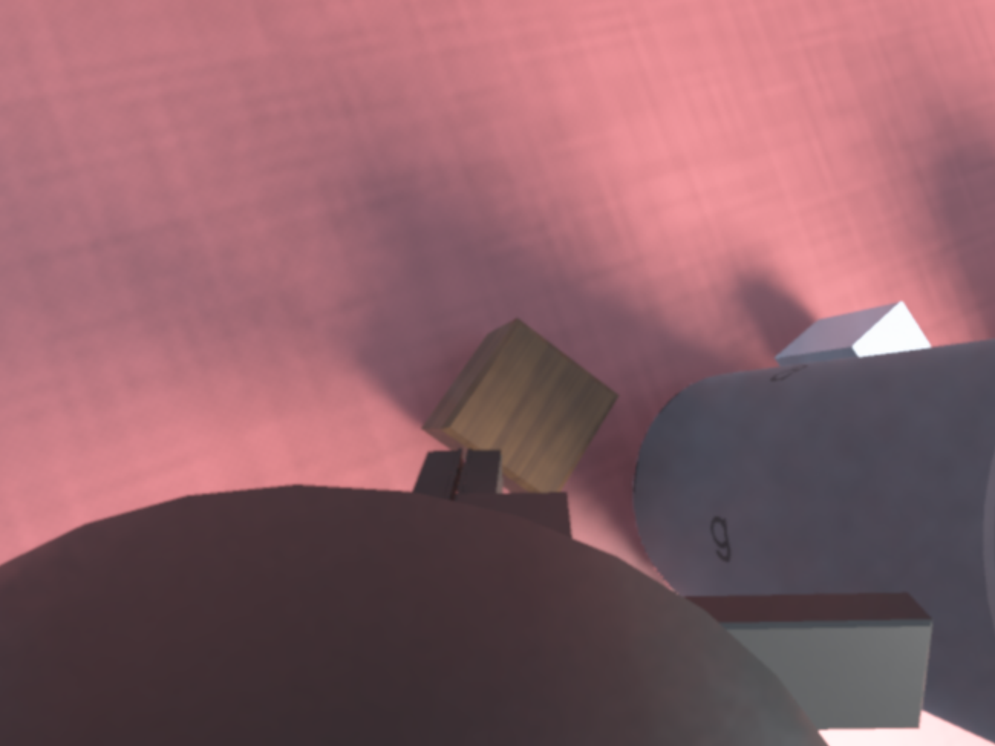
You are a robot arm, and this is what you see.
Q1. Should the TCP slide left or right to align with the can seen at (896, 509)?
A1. For the can seen at (896, 509), it's right.

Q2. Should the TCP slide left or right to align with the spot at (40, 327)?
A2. For the spot at (40, 327), it's left.

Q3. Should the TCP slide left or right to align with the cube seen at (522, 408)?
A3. For the cube seen at (522, 408), it's right.

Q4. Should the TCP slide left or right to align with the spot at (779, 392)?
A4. For the spot at (779, 392), it's right.

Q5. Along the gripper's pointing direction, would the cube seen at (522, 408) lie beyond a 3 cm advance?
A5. No

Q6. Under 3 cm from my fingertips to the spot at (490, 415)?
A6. Yes

